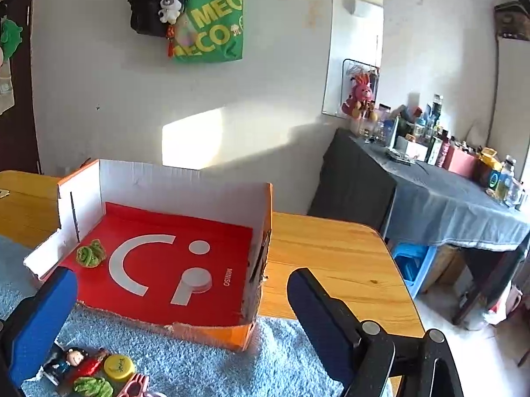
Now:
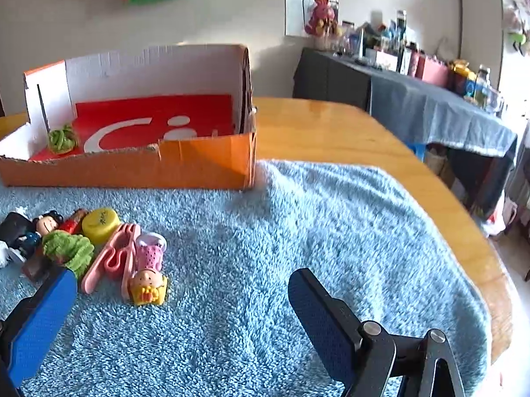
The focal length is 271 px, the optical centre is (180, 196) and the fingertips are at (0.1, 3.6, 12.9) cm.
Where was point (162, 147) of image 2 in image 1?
[175, 327]
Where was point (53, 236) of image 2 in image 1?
[83, 383]
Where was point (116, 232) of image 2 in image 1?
[130, 380]
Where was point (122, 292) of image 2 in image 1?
out of view
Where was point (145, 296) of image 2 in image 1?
out of view
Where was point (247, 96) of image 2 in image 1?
[262, 257]
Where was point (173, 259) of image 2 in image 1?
out of view
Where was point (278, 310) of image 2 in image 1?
out of view
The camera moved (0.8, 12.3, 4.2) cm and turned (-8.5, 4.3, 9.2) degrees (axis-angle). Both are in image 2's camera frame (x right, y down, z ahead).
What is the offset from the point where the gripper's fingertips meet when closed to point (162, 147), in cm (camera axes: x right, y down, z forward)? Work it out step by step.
In image 1: (175, 327)
Lens distortion: too large to triangulate
Depth by eye ≈ 20.1 cm
Right of the camera = (x − centre x) × depth ÷ focal length = (162 − 180) × 20.1 ÷ 271 = -1.3 cm
Down from the camera = (y − centre y) × depth ÷ focal length = (147 − 196) × 20.1 ÷ 271 = -3.6 cm
Offset = (right, down, depth) − fingertips = (-1.3, -3.6, 20.1) − (0.1, 3.6, 12.9) = (-1.4, -7.2, 7.2) cm
Would closing now pinch that exact spot? no
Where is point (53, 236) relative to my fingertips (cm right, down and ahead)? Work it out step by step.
In image 1: (83, 383)
Lens distortion: too large to triangulate
Depth by eye ≈ 16.1 cm
Right of the camera ≈ -8.3 cm
Down from the camera ≈ 2.7 cm
Offset = (right, down, depth) − fingertips = (-8.3, 2.7, 16.1) − (0.1, 3.6, 12.9) = (-8.4, -0.9, 3.2) cm
Would closing now pinch that exact spot? no
